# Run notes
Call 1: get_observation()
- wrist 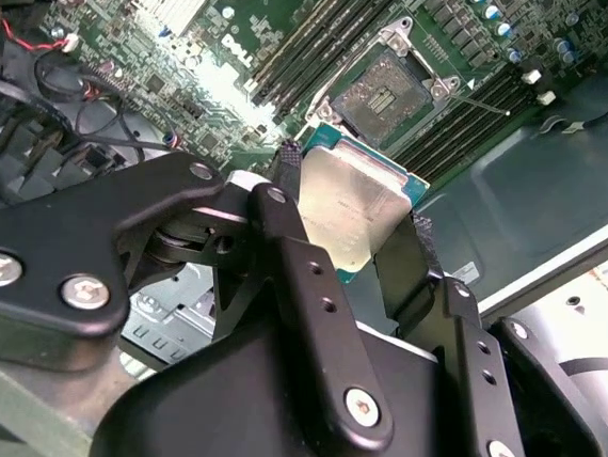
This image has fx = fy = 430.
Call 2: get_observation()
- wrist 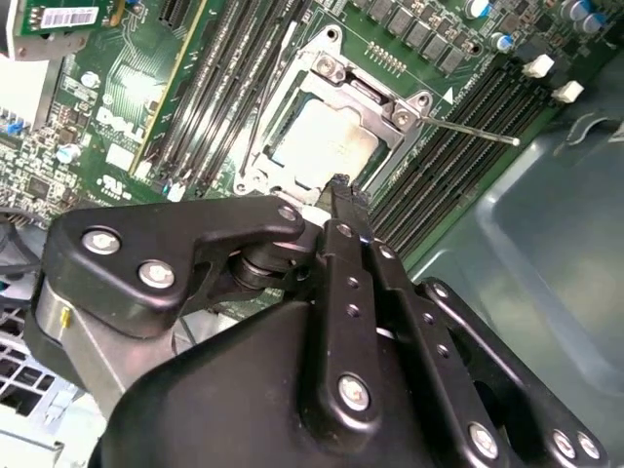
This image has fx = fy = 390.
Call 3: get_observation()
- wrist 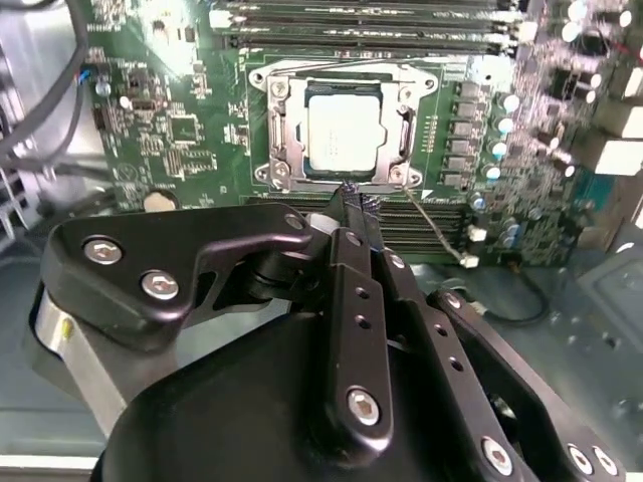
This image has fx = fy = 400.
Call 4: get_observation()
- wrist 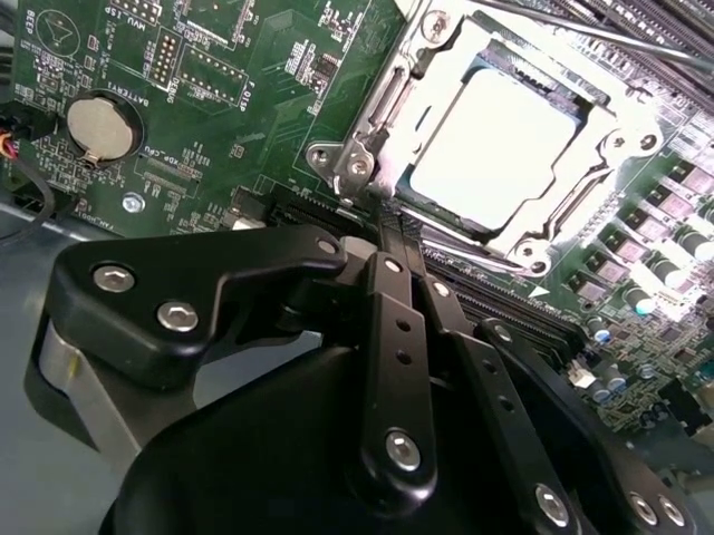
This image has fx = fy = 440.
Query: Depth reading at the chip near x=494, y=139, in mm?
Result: I'd say 137mm.
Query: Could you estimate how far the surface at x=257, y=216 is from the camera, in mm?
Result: Somewhere near 141mm.
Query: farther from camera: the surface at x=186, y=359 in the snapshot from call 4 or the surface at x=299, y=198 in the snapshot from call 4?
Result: It's the surface at x=299, y=198 in the snapshot from call 4.
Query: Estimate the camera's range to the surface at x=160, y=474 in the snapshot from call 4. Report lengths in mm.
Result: Somewhere near 53mm.
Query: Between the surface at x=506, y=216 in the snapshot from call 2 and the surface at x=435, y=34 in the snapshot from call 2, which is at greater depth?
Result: The surface at x=506, y=216 in the snapshot from call 2 is farther.
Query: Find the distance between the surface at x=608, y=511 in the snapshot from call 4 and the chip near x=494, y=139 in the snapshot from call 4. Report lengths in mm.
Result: Somewhere around 102mm.
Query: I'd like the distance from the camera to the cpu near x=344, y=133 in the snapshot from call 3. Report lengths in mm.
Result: It's about 224mm away.
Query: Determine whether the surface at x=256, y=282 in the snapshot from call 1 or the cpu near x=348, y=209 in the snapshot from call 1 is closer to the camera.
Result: Should be the surface at x=256, y=282 in the snapshot from call 1.
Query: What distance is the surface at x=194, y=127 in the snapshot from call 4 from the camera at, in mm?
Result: I'd estimate 144mm.
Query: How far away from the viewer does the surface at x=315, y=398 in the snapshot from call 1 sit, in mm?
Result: 61mm from the camera.
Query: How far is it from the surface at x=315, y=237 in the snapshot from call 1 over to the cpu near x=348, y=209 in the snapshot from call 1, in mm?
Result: Straight line: 16mm.
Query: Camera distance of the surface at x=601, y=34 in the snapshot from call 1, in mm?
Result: 286mm.
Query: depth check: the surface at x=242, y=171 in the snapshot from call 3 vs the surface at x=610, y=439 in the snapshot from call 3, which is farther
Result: The surface at x=242, y=171 in the snapshot from call 3 is more distant.
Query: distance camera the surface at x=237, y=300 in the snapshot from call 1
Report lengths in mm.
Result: 99mm or so.
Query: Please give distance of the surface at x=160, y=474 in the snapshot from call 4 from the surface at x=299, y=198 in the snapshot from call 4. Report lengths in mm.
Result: The distance is about 114mm.
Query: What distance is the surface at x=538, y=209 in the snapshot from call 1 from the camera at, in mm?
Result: Somewhere near 255mm.
